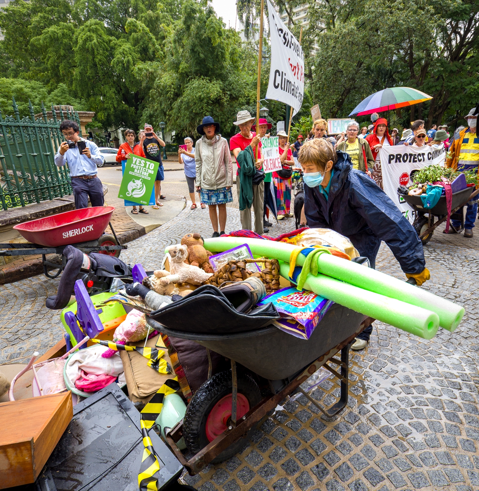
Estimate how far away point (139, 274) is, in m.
2.26
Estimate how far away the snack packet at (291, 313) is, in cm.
141.9
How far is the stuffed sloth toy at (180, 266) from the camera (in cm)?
195.2
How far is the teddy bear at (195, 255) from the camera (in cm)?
207.4
